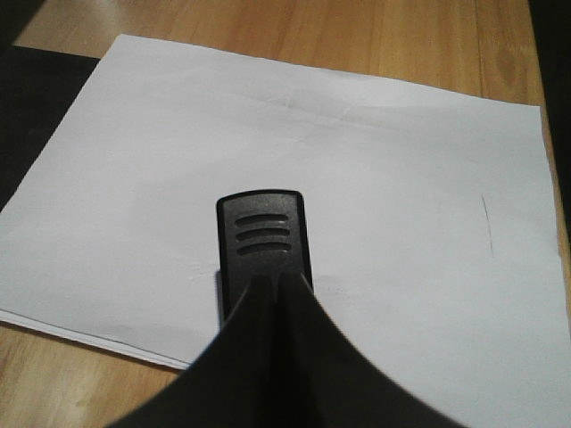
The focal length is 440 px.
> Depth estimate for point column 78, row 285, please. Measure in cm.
22.5
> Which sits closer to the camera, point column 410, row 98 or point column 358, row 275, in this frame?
point column 358, row 275
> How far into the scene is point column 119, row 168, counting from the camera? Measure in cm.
26.2
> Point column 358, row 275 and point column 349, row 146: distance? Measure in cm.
8.3
